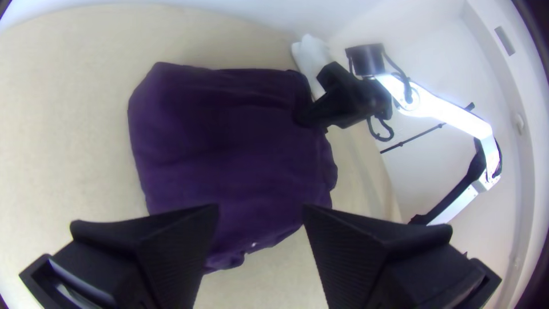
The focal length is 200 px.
3D dist pixel (131, 40) to pixel (99, 141) (mm) ... 163
3D dist pixel (282, 292) to pixel (124, 96) (mm) ... 304
3D dist pixel (191, 146) to pixel (114, 114) (mm) ... 106
